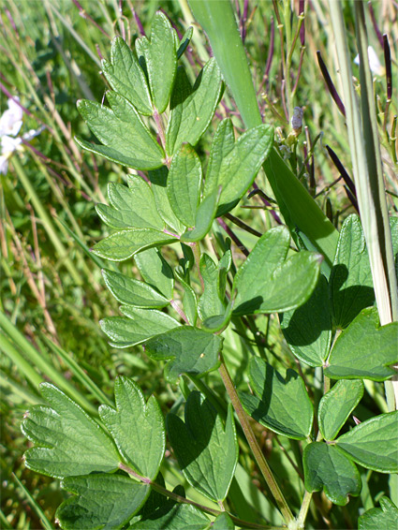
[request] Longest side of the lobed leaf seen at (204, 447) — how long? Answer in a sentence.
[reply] The length of the lobed leaf seen at (204, 447) is about 2.5 cm.
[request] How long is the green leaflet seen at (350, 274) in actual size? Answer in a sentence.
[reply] The longest side of the green leaflet seen at (350, 274) is approximately 2.6 cm.
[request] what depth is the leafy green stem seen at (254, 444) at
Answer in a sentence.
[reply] The distance from the camera to the leafy green stem seen at (254, 444) is 16.2 cm.
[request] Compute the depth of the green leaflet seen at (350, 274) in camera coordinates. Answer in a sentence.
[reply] The distance between the camera and the green leaflet seen at (350, 274) comes out to 17.0 cm.
